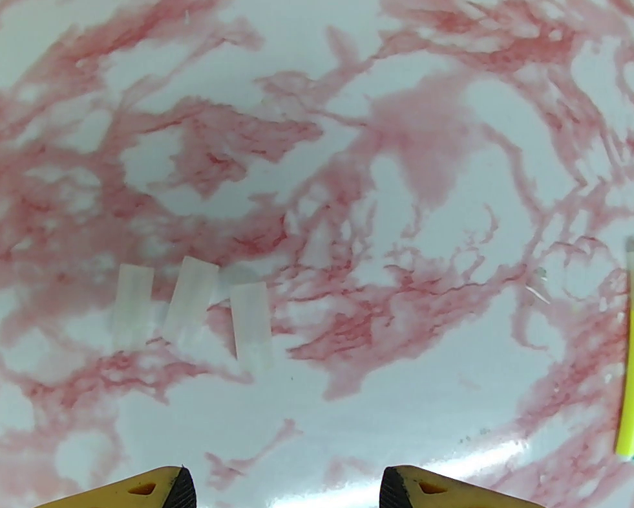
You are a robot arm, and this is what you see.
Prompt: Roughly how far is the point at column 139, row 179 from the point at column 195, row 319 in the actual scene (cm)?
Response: Just about 6.7 cm.

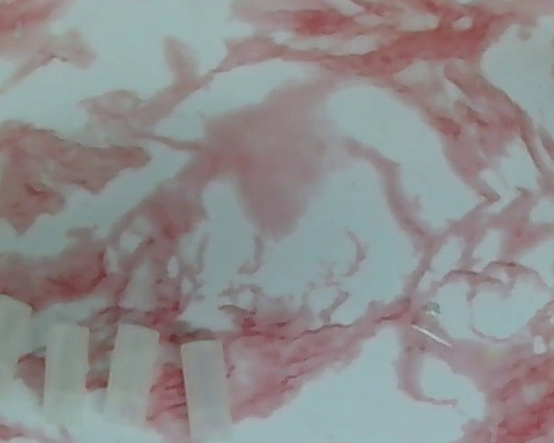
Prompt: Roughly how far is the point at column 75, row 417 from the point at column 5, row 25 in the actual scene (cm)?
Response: Just about 17.2 cm.

